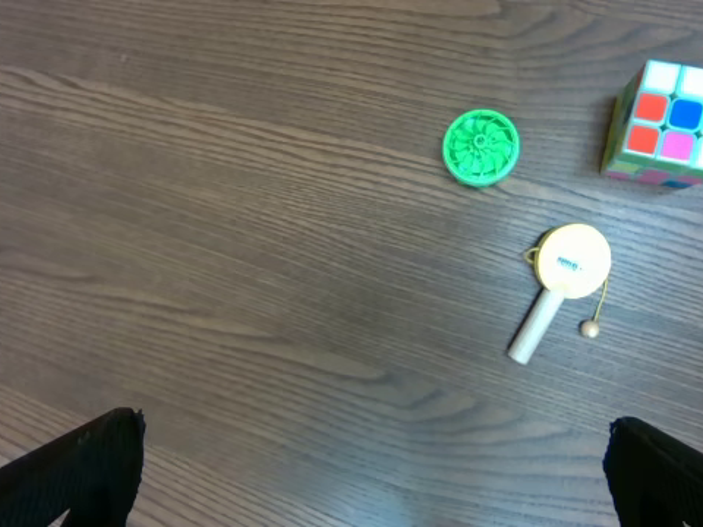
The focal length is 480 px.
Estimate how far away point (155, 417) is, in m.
0.394
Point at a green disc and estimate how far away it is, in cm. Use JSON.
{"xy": [482, 138], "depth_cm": 32.3}
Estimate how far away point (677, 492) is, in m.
0.074
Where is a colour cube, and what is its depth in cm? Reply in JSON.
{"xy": [680, 101], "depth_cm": 26.7}
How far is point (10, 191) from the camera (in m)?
0.429
